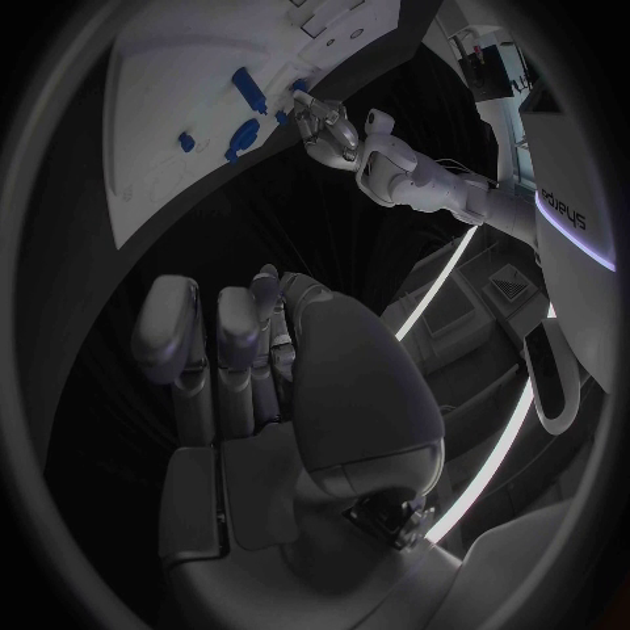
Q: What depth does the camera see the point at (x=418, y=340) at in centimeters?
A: About 212 cm
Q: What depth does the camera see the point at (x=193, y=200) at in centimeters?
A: About 30 cm
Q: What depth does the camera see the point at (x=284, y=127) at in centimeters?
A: About 38 cm
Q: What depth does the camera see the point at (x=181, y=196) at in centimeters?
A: About 24 cm
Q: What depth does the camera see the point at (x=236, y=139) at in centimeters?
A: About 22 cm
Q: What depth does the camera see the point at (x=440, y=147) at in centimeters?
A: About 80 cm
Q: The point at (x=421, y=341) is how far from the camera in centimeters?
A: About 208 cm
